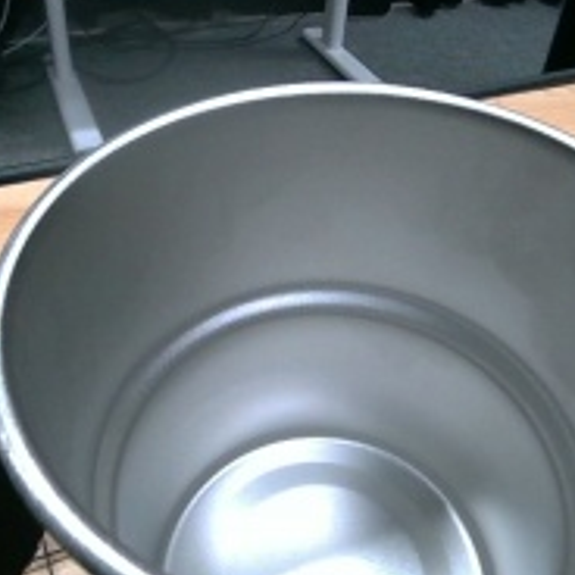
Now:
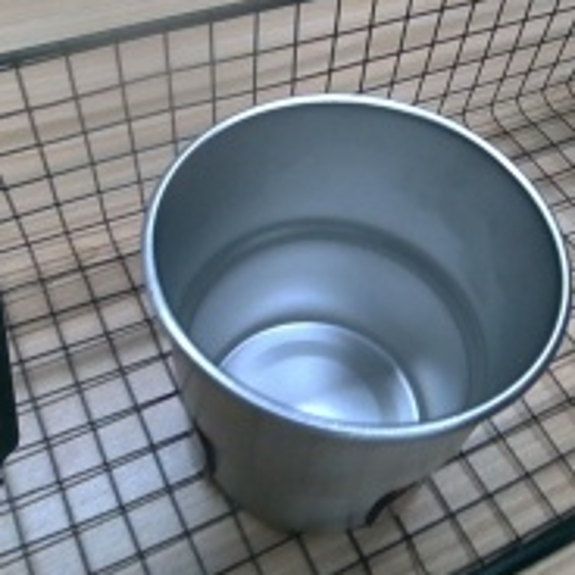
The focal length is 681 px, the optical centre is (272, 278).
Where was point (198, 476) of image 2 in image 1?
out of view
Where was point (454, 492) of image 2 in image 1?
out of view
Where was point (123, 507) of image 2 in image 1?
out of view
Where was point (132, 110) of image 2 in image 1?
hidden
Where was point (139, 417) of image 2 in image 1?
out of view
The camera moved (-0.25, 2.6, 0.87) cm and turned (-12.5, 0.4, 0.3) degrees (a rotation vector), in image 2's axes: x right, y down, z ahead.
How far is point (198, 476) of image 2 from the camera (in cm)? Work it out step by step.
Same point in image 1: out of view, so can't triangulate
Estimated depth ≈ 18.3 cm
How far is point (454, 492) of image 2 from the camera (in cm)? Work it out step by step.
Same point in image 1: out of view, so can't triangulate
Estimated depth ≈ 18.6 cm
